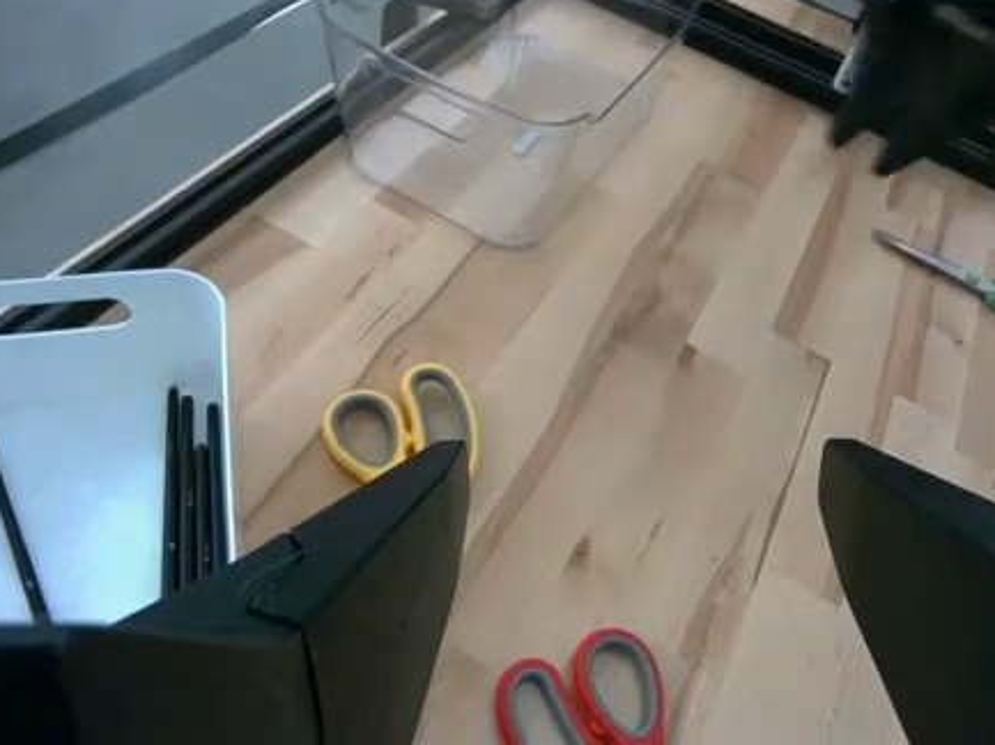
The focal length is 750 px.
### Horizontally, relative to the red-handled scissors at (x=584, y=711), is the yellow scissors at (x=364, y=449) left or right in the picture?
left

### In image coordinates, must the yellow scissors at (x=364, y=449) move up or down to reach the red-handled scissors at (x=584, y=711)?
down

